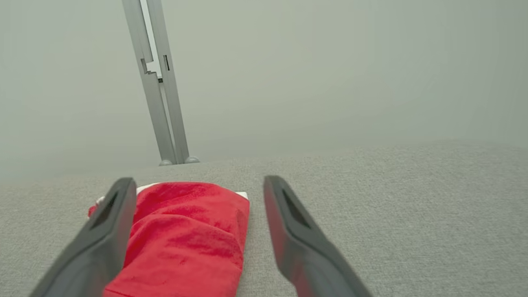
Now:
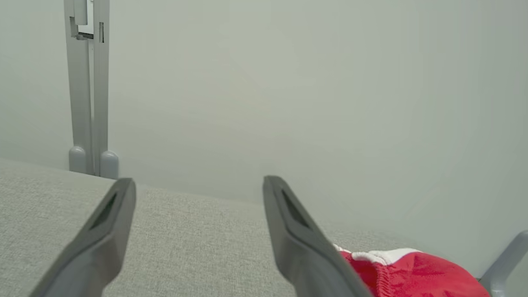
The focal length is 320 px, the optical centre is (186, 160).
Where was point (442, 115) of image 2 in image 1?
[472, 38]
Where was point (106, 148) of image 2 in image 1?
[188, 155]
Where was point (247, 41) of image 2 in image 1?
[282, 33]
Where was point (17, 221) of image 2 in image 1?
hidden
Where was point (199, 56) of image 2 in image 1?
[247, 56]
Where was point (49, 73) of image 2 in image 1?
[132, 108]
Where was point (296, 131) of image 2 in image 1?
[346, 92]
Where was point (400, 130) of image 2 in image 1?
[439, 63]
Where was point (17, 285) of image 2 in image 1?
hidden
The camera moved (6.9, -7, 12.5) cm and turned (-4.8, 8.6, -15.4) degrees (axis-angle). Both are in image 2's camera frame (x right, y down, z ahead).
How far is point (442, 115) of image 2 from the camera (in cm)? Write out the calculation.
Same point in image 1: (472, 38)
Lens distortion: too large to triangulate
Depth by eye ~ 57.4 cm
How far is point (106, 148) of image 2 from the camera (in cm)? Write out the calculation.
Same point in image 1: (188, 155)
Lens distortion: small
Without the rotation = (188, 155) rotated by (4.8, -8.6, 15.4) degrees = (145, 122)
Shift in x = 145 - 106 = 39 px
Pixels from centre = 145 - 186 = -41 px
Depth = (focal length * move right - pixels from centre * move ahead) / shift = (320 * 6.9 - (-41) * 12.5) / 39 = (2208 - (-512.5)) / 39 = 2720.5 / 39 = 69.8 cm
